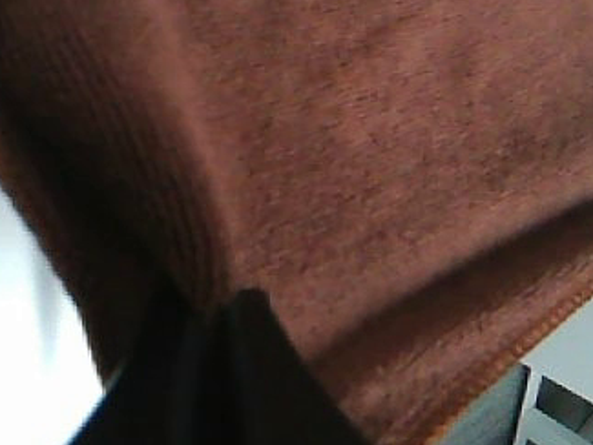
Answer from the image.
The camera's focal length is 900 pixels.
Operator: Am I right that the spot at pixel (53,296) is closer to the camera than the spot at pixel (194,438), or not?
1) No 2) Yes
Robot: 1
Operator: Estimate the depth separation of the spot at pixel (26,281) relative to the spot at pixel (143,385).
1) 17.5cm 2) 10.2cm 3) 5.9cm
Robot: 3
Operator: How far apart are the spot at pixel (26,281) and the spot at pixel (190,343) in real space, point to point?
1) 6.1cm 2) 10.1cm
Robot: 1
Operator: How far does the spot at pixel (161,363) lie from the point of view of this shot?
1) 14.1cm 2) 9.7cm
Robot: 2
Operator: How much distance lies between the spot at pixel (225,393) and the spot at pixel (194,438), point to point?
1) 2.3cm 2) 1.2cm
Robot: 2
